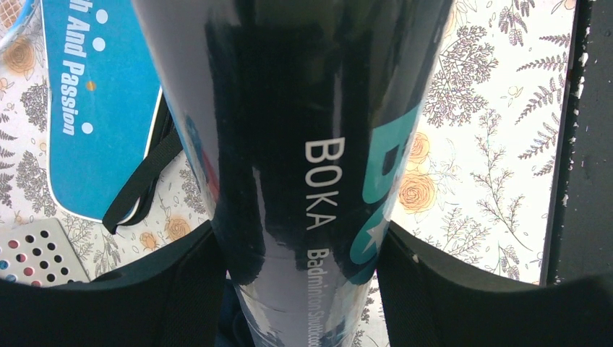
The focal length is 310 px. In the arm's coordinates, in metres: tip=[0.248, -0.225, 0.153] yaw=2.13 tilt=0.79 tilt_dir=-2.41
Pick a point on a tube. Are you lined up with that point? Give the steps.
Tube: pixel (294, 76)
Spot straight below the gripper: (303, 215)
Gap right in the image ≈ 0.013 m (as if seen from straight overhead; perspective puts the point's pixel left of the landing spot)
Gap up in the image ≈ 0.046 m
Image right, in the arm's axes = (cos(yaw), sin(yaw)) = (cos(2.13), sin(2.13)) = (-0.531, 0.848)
Image up, in the arm's axes = (-sin(yaw), cos(yaw)) = (-0.848, -0.531)
Move = gap right × image right + gap up × image up = 0.013 × (-0.531, 0.848) + 0.046 × (-0.848, -0.531) = (-0.046, -0.013) m
Target = tip + move = (0.248, -0.225) + (-0.046, -0.013) = (0.202, -0.238) m
Distance to move = √((-0.046)² + (-0.013)²) = 0.048 m
Lined up (within 0.02 m)? 0.048 ≥ 0.02, so no
